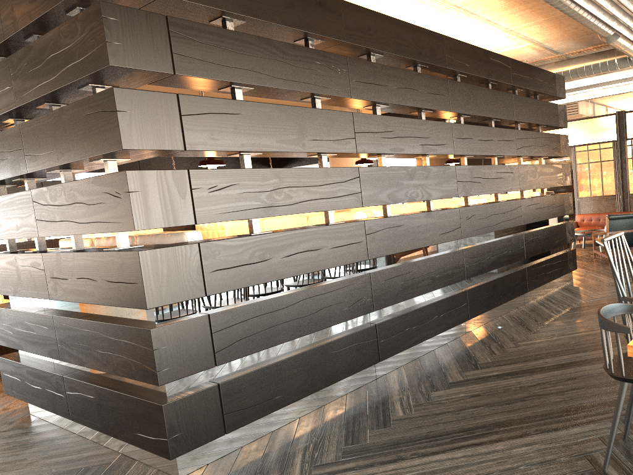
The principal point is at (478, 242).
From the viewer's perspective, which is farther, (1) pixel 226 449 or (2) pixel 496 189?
(2) pixel 496 189

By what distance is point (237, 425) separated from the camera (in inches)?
113

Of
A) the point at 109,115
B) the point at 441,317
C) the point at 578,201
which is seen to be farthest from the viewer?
the point at 578,201

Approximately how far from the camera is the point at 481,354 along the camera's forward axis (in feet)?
13.9

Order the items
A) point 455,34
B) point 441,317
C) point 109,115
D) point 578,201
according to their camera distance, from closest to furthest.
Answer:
point 109,115, point 441,317, point 455,34, point 578,201

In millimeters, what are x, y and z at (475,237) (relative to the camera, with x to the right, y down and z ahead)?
(-45, -48, 5059)

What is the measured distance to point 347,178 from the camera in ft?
11.8

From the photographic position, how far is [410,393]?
11.6 feet

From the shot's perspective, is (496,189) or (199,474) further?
(496,189)

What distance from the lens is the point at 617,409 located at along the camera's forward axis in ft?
7.67

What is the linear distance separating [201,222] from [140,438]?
120 centimetres

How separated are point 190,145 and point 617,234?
7.76 feet

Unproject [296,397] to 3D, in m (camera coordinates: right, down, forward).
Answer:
(-1.14, 0.97, 3.21)

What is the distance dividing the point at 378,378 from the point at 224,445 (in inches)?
47.8

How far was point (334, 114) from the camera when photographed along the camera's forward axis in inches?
138

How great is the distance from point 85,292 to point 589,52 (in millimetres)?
6385

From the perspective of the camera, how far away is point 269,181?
121 inches

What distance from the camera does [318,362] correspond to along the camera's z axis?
3.36 metres

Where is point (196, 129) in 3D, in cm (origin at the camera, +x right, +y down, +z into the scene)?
(-150, -60, 271)

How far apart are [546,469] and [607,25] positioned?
13.8ft

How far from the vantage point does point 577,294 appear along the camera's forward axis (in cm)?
618

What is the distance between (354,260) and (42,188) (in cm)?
183

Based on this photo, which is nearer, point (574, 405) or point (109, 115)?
point (109, 115)
